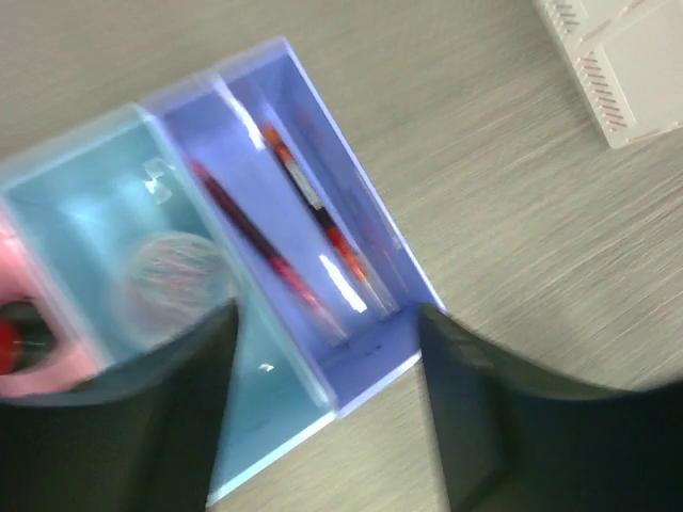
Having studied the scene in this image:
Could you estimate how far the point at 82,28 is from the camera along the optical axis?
252mm

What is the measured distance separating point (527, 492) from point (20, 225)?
0.22 meters

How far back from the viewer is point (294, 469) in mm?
267

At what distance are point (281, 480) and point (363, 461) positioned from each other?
0.05 m

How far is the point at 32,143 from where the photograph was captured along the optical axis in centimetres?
24.4

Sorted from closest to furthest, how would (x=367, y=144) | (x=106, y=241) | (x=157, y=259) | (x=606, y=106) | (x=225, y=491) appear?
(x=225, y=491) < (x=157, y=259) < (x=106, y=241) < (x=367, y=144) < (x=606, y=106)

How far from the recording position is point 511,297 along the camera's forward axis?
11.91 inches

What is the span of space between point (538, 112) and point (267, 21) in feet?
0.68

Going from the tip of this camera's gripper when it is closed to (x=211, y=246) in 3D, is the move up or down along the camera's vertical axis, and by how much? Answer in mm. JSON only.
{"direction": "up", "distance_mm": 24}

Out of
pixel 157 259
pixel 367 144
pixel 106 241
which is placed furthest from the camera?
pixel 367 144

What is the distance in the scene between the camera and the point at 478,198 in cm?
30.0

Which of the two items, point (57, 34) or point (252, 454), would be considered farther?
point (57, 34)

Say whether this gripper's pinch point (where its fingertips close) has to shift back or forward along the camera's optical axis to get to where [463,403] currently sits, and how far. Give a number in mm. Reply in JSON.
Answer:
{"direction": "back", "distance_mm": 51}

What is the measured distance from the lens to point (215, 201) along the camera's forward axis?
25.8 cm

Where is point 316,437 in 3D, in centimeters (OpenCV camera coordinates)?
(-1.7, 11.6, 27.0)

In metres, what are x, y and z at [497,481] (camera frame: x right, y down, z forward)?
(0.030, 0.043, 0.080)

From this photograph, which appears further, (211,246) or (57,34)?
(57,34)

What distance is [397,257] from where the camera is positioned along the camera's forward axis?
0.764 ft

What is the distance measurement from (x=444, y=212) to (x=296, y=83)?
136 mm

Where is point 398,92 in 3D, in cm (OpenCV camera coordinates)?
(3.9, -11.6, 29.1)

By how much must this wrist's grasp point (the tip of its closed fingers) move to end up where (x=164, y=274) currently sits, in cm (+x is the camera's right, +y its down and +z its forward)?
(-8.9, -1.0, 6.8)

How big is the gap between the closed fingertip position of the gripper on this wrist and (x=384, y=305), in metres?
0.13

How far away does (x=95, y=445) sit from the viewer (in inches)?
2.25

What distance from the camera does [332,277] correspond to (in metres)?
0.27

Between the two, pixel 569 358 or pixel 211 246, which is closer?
pixel 211 246

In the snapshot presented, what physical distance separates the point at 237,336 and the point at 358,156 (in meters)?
0.18
